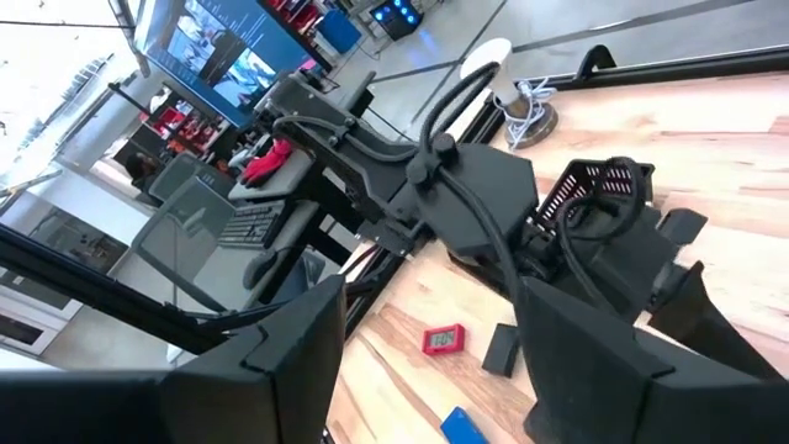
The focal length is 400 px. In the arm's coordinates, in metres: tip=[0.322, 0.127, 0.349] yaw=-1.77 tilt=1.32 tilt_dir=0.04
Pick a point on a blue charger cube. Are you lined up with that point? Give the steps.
Blue charger cube: at (459, 424)
Spot straight below the gripper: below the picture
Gap right in the picture: about -0.224 m
Gap up in the picture: about 0.136 m
Picture right, in the arm's axes = (cos(yaw), sin(yaw)) = (cos(-1.77), sin(-1.77)) = (-0.198, -0.980)
Picture up, in the arm's axes = (-sin(yaw), cos(yaw)) = (0.980, -0.198)
Move = gap right * picture right + gap up * picture up = -0.224 * (-0.198, -0.980) + 0.136 * (0.980, -0.198) = (0.178, 0.193) m
Target = tip + move = (0.322, 0.127) + (0.178, 0.193) = (0.500, 0.320) m
Distance to move = sqrt(0.178^2 + 0.193^2) = 0.263 m
Lined up (within 0.02 m)? 0.263 >= 0.02, so no
